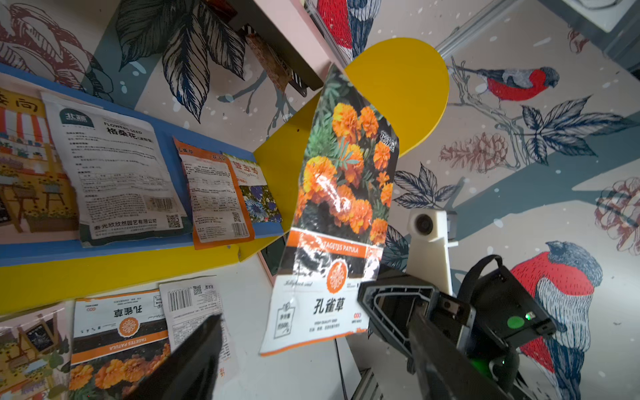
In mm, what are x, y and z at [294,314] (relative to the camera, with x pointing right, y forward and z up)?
(-13, 141, -70)

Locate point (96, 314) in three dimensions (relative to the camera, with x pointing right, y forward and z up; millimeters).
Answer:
(-288, 295, -146)

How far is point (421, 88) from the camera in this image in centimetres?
37.0

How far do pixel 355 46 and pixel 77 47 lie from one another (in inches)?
23.02

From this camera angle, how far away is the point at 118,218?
22.8 cm

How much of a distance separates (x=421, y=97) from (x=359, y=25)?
33.0 cm

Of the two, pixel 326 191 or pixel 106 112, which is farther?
pixel 106 112

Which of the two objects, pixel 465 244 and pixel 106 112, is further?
pixel 465 244

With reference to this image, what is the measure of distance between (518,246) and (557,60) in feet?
1.555

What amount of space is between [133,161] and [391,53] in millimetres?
424

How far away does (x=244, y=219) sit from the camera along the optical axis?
39.5 cm

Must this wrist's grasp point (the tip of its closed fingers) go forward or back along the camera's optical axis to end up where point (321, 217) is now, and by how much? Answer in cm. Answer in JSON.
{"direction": "forward", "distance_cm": 5.6}

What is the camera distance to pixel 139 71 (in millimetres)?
451

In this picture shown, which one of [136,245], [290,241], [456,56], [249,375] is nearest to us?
[290,241]

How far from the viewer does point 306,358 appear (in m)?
0.544

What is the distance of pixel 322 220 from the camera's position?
0.152 metres

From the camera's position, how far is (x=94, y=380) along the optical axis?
0.866ft

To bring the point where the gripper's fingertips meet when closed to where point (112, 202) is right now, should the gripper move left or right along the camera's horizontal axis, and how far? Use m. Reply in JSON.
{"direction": "left", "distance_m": 0.212}

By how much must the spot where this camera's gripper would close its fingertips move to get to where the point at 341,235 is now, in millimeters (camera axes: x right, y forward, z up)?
(19, 71, 23)

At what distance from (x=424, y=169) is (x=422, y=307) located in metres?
0.602

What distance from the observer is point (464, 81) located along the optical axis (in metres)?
0.700

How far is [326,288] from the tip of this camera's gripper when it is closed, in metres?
0.064

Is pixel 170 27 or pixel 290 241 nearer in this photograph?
pixel 290 241

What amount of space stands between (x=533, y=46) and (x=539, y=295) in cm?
62.9

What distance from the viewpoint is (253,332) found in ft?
1.538

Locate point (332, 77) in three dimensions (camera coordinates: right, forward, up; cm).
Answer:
(1.1, 14.7, 7.2)

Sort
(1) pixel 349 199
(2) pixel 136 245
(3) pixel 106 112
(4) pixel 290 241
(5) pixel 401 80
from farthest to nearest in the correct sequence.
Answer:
1. (5) pixel 401 80
2. (3) pixel 106 112
3. (2) pixel 136 245
4. (1) pixel 349 199
5. (4) pixel 290 241
